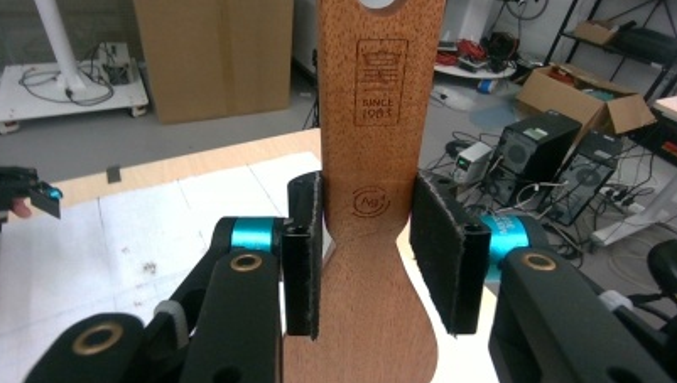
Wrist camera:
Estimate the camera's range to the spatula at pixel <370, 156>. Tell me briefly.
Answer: In camera coordinates, the spatula at pixel <370, 156> has a depth of 3.7 in.
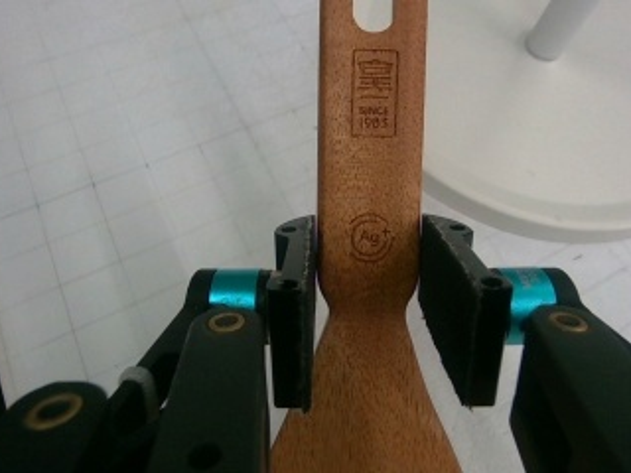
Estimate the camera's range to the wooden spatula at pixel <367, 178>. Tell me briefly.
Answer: In camera coordinates, the wooden spatula at pixel <367, 178> has a depth of 3.5 in.
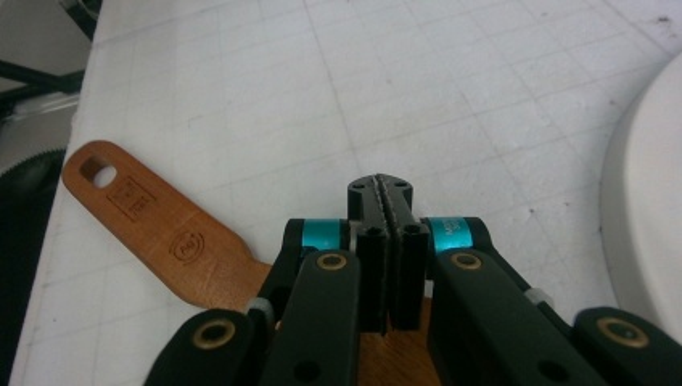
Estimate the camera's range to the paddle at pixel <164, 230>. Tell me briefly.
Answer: In camera coordinates, the paddle at pixel <164, 230> has a depth of 4.5 in.
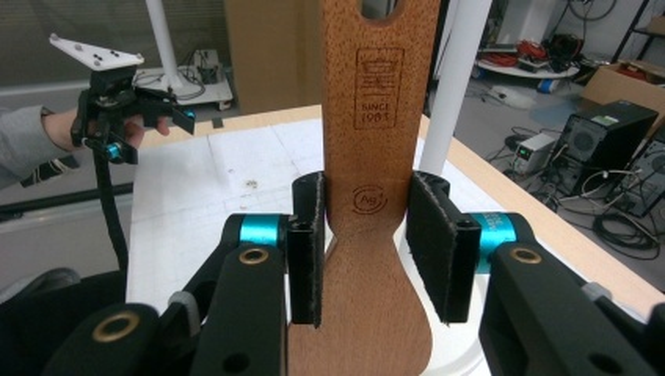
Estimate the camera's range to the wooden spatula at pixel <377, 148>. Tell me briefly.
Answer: In camera coordinates, the wooden spatula at pixel <377, 148> has a depth of 3.6 in.
